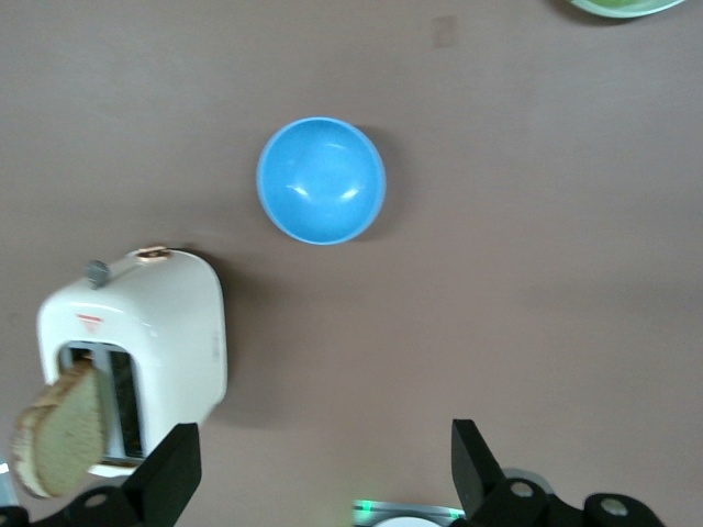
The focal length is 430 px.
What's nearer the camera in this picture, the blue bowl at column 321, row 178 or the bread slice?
It looks like the bread slice is nearer.

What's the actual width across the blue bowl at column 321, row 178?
The blue bowl at column 321, row 178: about 0.139 m.

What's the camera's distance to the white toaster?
Roughly 0.416 m from the viewpoint.

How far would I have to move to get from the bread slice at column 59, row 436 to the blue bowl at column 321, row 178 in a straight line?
Estimated: 0.373 m.

